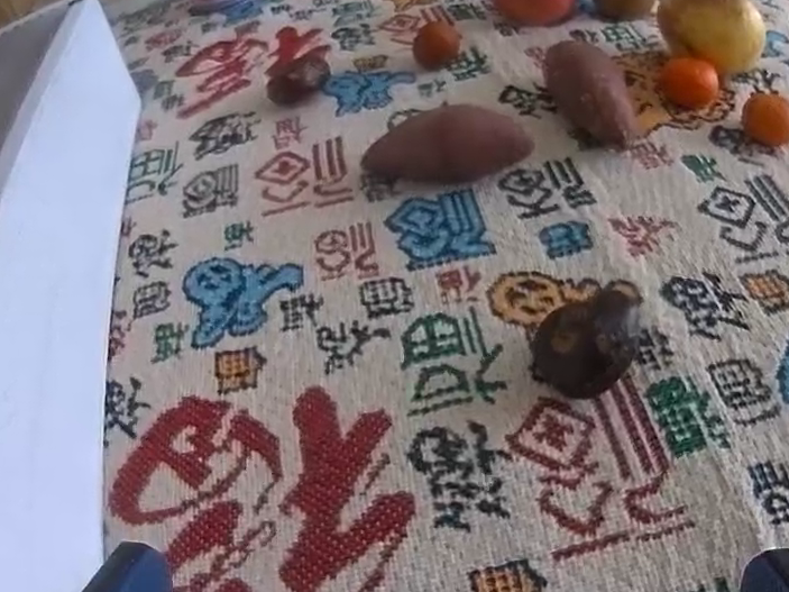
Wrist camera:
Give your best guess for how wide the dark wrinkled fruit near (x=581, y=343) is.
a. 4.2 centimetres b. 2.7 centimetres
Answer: a
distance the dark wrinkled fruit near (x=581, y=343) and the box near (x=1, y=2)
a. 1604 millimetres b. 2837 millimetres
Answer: b
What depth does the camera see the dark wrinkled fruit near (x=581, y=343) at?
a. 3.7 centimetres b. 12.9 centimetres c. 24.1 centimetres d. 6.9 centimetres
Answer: c
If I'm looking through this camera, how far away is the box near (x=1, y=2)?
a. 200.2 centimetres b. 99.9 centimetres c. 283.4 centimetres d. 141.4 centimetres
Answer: a
